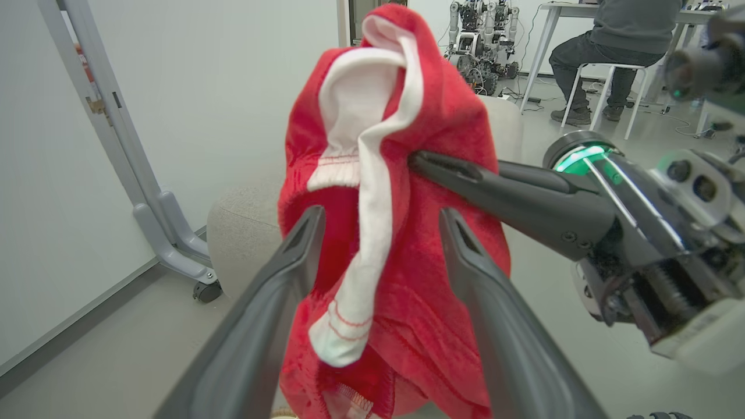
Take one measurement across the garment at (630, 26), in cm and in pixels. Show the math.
Physical size ≈ 36.9 cm
Endpoints: (594, 26), (674, 26)
Size in pixels = 674 − 594 = 80 px
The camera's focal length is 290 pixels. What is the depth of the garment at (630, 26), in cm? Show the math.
Depth = focal length × physical size ÷ size in pixels = 290 × 36.9 ÷ 80 = 133.8 cm
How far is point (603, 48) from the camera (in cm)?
148.7
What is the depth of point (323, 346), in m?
0.11
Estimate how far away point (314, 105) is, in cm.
10.8
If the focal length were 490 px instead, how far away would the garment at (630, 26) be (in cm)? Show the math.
Depth = focal length × physical size ÷ size in pixels = 490 × 36.9 ÷ 80 = 226.0 cm
